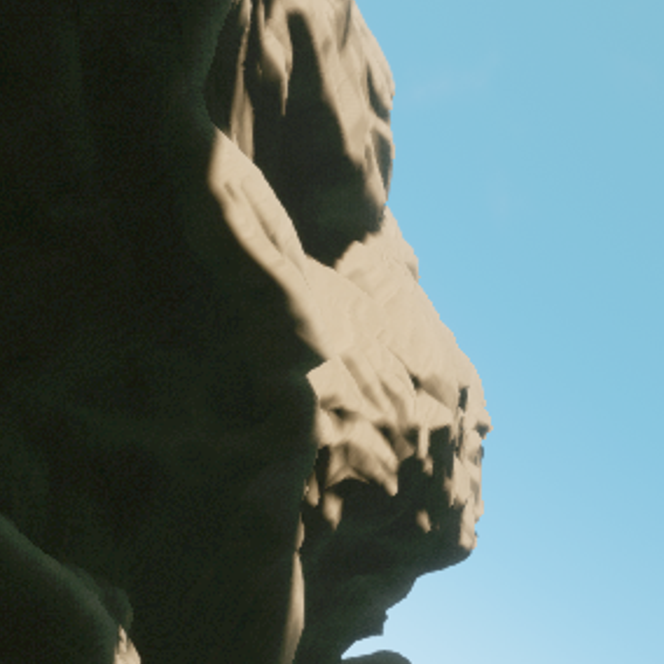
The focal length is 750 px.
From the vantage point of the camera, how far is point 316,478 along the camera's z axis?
34010mm

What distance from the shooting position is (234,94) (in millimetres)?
38288

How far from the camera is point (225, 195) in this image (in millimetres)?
24619

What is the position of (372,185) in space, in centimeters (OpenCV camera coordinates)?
(314, -958, 5290)

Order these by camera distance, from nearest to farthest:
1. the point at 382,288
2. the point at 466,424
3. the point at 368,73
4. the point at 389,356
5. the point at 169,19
the point at 169,19 → the point at 389,356 → the point at 382,288 → the point at 368,73 → the point at 466,424

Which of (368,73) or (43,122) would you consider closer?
(43,122)

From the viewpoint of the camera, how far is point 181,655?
2698cm

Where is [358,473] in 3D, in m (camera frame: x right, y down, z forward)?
(1.42, 7.07, 36.68)

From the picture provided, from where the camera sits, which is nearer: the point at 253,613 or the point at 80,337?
the point at 80,337

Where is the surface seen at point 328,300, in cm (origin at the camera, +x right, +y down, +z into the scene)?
(6, -149, 4176)

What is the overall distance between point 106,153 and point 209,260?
4.76 metres

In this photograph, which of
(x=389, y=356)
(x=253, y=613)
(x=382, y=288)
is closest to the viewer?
(x=253, y=613)

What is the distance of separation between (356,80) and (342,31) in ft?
9.37

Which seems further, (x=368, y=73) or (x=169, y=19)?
(x=368, y=73)

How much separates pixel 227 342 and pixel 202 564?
8372 millimetres

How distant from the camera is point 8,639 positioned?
53.0 ft

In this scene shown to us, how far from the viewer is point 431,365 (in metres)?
45.7

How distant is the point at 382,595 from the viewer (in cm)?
4884

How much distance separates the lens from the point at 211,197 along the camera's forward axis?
24.7 meters

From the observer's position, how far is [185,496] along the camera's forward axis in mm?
27491

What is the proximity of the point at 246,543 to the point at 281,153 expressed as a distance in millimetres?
23212

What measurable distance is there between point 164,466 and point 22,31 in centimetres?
1407

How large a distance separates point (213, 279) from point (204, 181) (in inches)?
116
